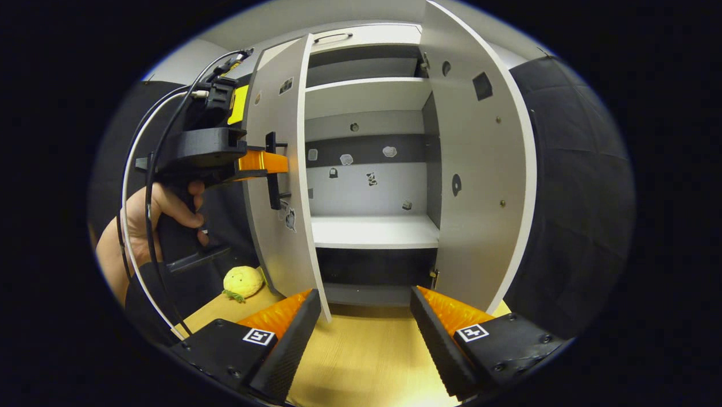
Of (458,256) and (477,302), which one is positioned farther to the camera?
(458,256)

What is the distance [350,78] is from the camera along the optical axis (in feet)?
1.939

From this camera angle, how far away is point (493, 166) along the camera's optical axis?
0.526ft

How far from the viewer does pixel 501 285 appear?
0.127 meters

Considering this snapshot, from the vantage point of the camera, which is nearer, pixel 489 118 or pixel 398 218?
pixel 489 118

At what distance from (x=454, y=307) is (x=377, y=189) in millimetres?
580

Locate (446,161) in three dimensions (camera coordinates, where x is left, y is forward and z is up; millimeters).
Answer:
(-169, 327, 94)

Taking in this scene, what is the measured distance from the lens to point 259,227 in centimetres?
40.5

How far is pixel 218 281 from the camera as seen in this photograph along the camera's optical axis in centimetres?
69.7

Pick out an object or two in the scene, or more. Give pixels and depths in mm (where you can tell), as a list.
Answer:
- handle (275, 192): 265 mm
- wooden floor (361, 360)
- yellow plush toy (243, 282): 553 mm

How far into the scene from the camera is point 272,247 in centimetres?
38.2

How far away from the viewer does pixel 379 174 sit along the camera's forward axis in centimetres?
64.6

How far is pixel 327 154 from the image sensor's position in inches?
25.93

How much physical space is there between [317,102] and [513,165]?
1.818 feet

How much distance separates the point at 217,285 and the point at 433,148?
1264mm

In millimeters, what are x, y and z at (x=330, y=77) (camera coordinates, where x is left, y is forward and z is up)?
(121, 563, 574)

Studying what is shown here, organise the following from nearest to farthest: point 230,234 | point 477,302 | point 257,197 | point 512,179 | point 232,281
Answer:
point 512,179, point 477,302, point 257,197, point 232,281, point 230,234

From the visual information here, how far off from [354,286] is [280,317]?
48.7 cm
